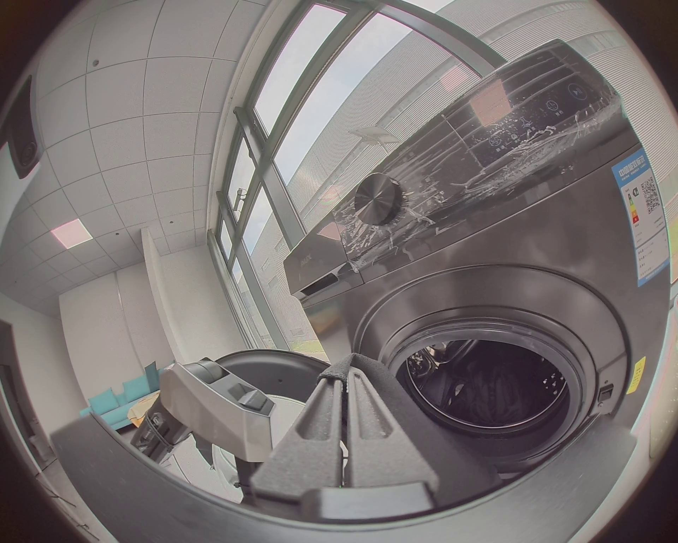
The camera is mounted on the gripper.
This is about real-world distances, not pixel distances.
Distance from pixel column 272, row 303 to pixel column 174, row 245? Approximately 2.47 m.
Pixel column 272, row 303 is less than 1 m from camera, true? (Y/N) N
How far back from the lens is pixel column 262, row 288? I'd say 2.45 m.
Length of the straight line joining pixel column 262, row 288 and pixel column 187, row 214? Approximately 1.78 m.
